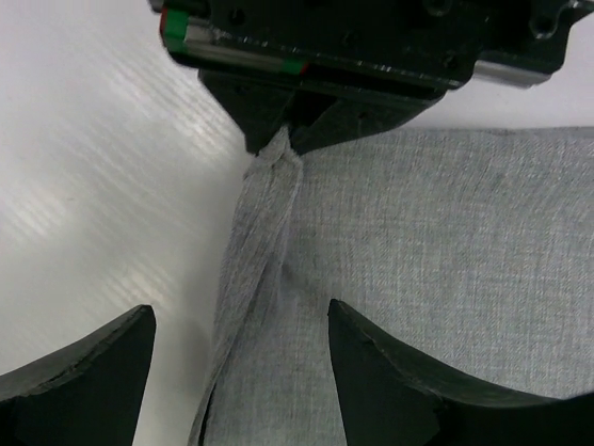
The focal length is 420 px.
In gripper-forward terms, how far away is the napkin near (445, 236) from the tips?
around 43 mm
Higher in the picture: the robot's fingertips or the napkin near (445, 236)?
the napkin near (445, 236)
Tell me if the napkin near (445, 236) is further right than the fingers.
yep
